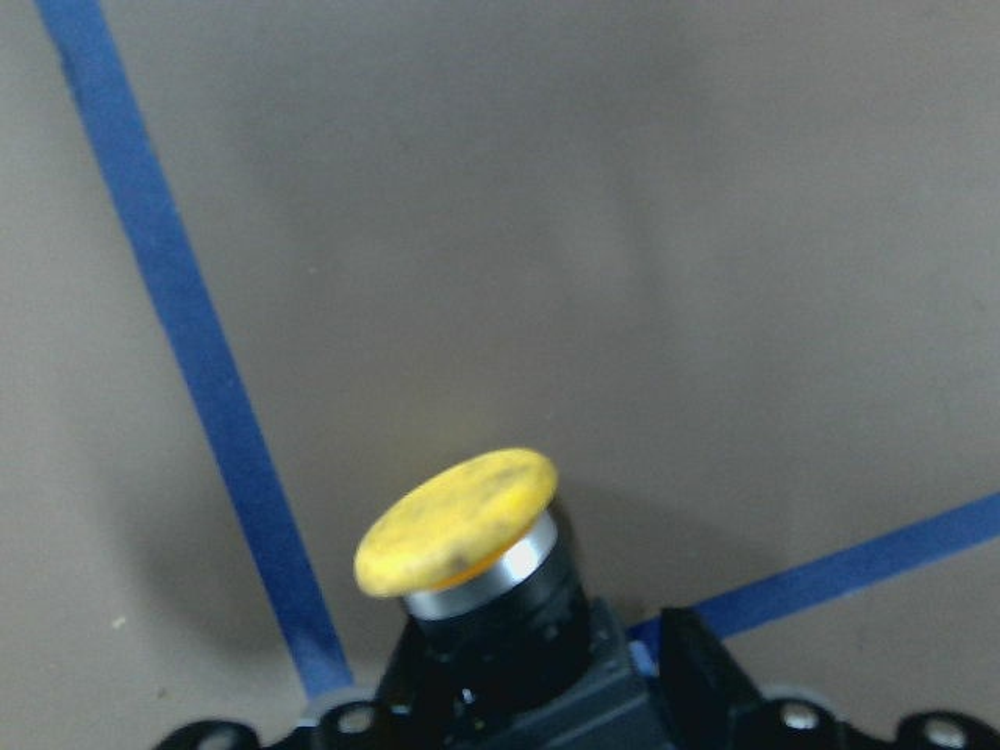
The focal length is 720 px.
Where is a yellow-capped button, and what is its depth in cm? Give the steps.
Position in the image: (453, 527)
Edges: (361, 588), (551, 461)
Size in pixels = sqrt((551 - 361)^2 + (588 - 461)^2) = 229 px
Actual size: about 4.1 cm
Depth = focal length * actual size / size in pixels = 720 * 4.1 / 229 = 12.9 cm
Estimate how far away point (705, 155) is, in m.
0.14
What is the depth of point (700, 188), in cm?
14.3
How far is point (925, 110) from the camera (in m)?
0.15
